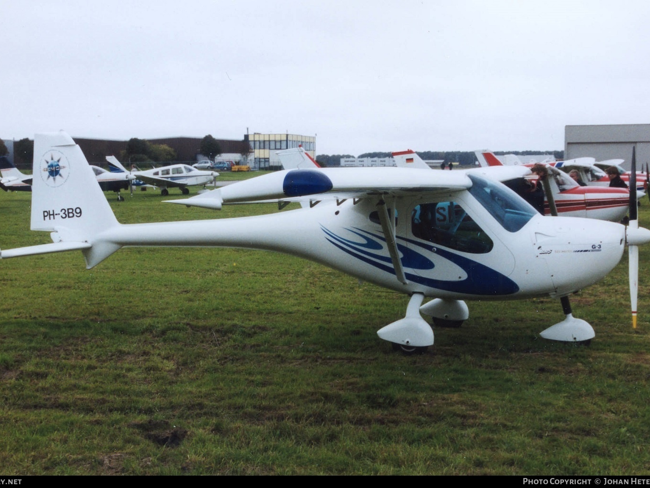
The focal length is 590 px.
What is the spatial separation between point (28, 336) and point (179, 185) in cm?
2818

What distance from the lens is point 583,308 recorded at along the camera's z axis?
8.63 meters

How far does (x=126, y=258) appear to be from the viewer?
12.8m

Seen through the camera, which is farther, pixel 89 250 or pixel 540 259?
pixel 89 250

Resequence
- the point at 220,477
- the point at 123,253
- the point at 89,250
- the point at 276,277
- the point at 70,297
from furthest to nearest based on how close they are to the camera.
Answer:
the point at 123,253, the point at 276,277, the point at 70,297, the point at 89,250, the point at 220,477

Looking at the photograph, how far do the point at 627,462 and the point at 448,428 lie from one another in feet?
4.13

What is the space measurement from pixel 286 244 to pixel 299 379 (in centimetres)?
186

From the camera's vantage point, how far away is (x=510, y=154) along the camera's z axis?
3904cm

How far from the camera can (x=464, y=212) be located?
6478 millimetres

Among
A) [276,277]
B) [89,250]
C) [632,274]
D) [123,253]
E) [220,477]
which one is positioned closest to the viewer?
[220,477]

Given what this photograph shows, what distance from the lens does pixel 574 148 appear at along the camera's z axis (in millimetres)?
61895

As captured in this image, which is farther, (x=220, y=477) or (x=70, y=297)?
(x=70, y=297)

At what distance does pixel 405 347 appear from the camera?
21.7 ft

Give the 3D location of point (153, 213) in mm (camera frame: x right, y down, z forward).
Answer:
(-6666, -1182, 22726)

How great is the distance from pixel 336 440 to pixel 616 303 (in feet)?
20.1

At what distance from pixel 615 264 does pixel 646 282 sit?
475 cm

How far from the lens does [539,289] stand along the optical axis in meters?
6.33

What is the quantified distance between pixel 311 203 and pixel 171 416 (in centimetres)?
469

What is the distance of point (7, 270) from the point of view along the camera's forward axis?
11.3 metres

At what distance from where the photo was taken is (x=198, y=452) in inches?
170

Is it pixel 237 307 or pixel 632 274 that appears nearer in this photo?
pixel 632 274

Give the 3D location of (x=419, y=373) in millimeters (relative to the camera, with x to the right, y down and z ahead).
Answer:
(966, 1323, 6068)

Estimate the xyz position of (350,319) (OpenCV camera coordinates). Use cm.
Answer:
(35, 105, 815)
